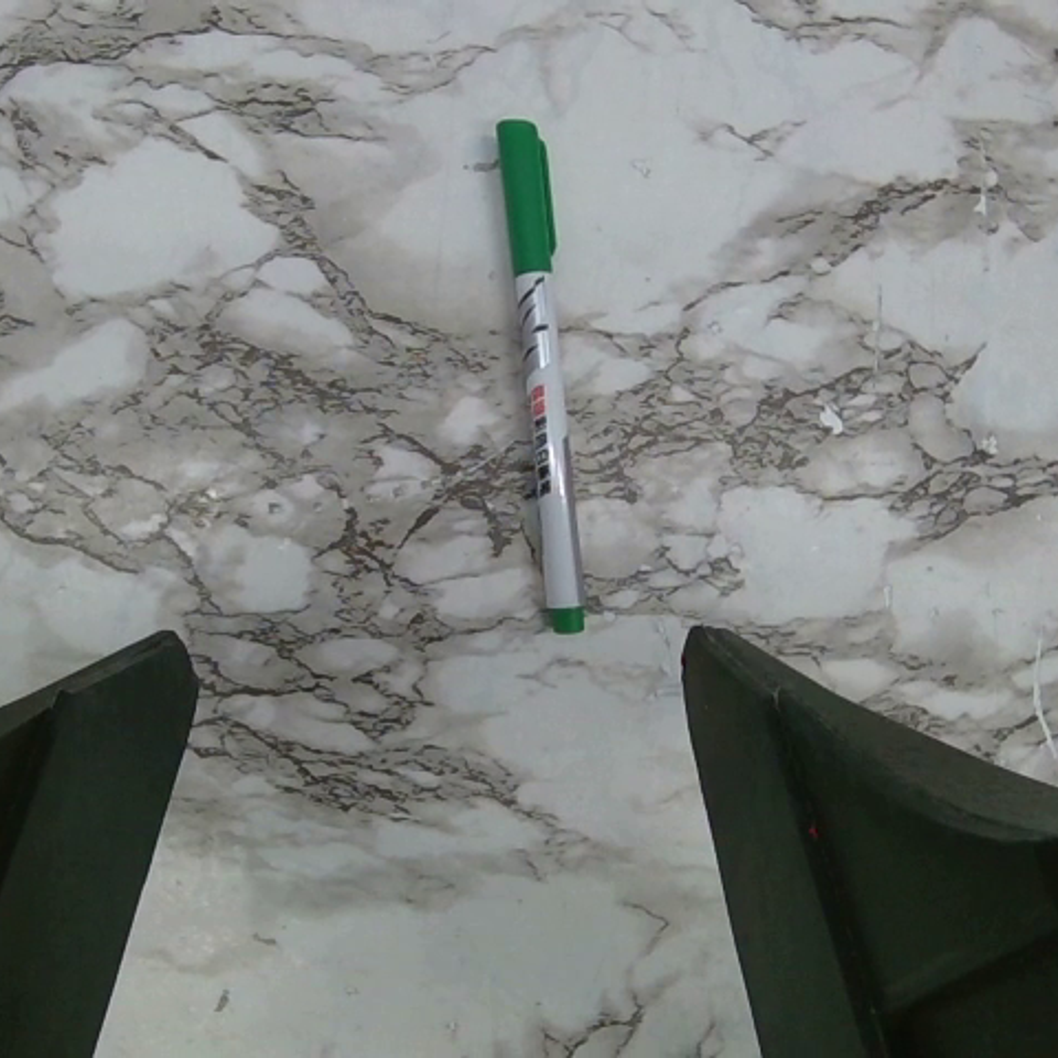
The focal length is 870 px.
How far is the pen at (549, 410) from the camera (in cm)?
23.7
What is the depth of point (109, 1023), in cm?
22.9
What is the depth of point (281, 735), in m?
0.236
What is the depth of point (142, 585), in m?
0.229
